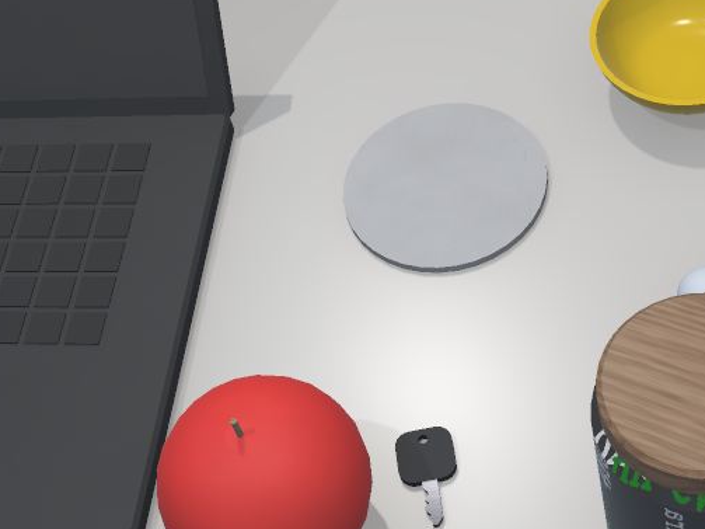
Q: Out of the bowl at (688, 35) and the key at (426, 465), which one is the farther away?
A: bowl
Q: How far away from the viewer does the spot at (7, 330) sit in centimetres? Round it. Digits only.
A: 72
Q: Could you estimate how far the coaster at (445, 187) is from the camera in centimetres? Round it. Digits only.
A: 73
Q: The bowl at (688, 35) is how far from the key at (426, 465) in centimetres? Round it. Digits only.
A: 25
